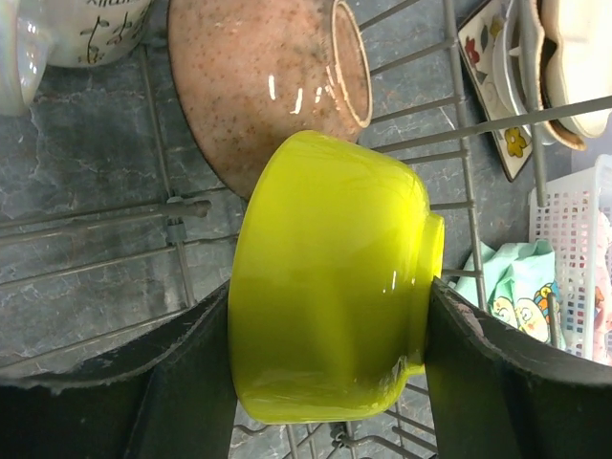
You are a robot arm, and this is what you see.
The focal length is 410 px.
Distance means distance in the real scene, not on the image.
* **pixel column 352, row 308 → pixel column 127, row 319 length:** 207 mm
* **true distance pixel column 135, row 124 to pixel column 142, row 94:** 20 mm
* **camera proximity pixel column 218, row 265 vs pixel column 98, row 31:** pixel column 98, row 31
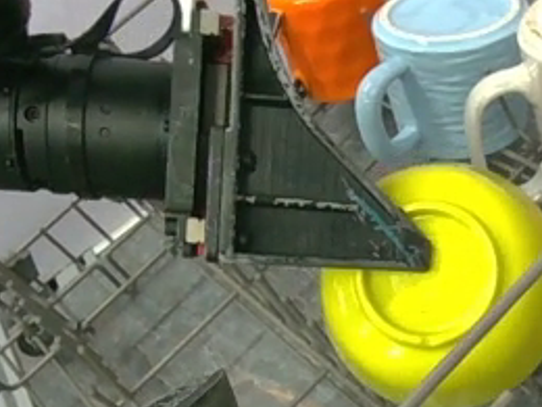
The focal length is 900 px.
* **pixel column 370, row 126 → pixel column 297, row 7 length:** 132 mm
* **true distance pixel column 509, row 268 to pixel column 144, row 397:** 385 mm
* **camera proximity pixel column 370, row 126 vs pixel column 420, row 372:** pixel column 420, row 372
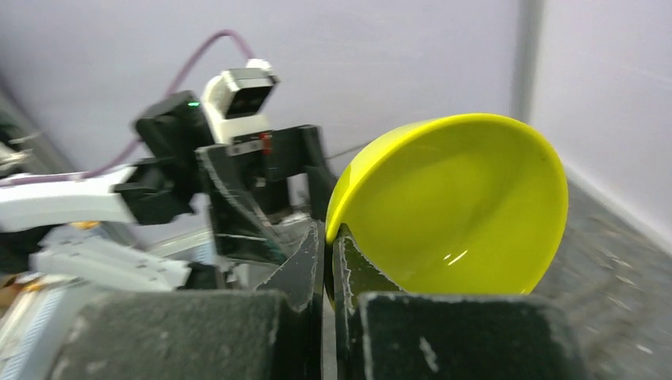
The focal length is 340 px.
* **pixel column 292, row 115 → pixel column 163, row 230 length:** 433 mm
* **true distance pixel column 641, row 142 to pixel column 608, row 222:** 144 mm
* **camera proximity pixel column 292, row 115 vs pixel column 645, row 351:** pixel column 645, row 351
